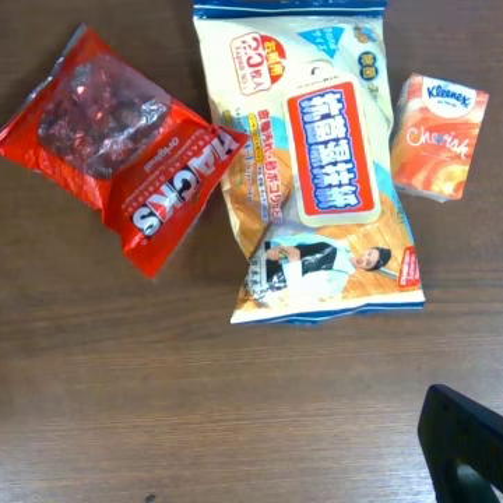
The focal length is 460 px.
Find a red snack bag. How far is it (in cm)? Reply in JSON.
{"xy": [102, 132], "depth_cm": 29.9}
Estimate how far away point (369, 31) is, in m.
0.30
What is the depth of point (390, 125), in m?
0.30
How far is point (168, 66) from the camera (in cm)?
33.3
